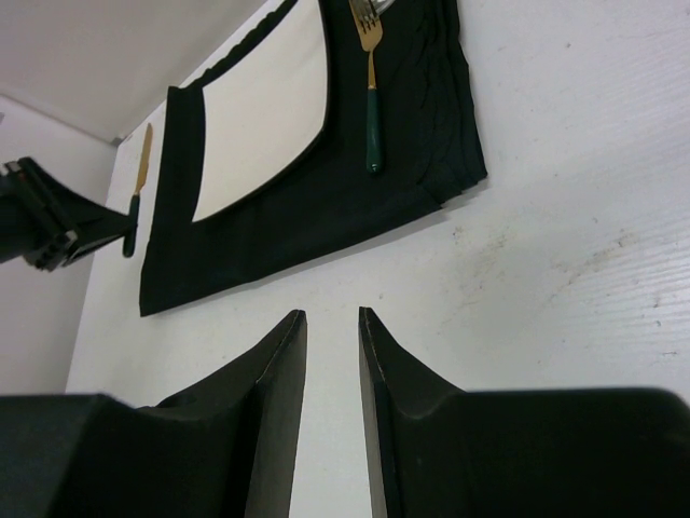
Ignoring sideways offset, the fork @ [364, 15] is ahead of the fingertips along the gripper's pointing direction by 0.353 meters.
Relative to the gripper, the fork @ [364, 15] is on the right.
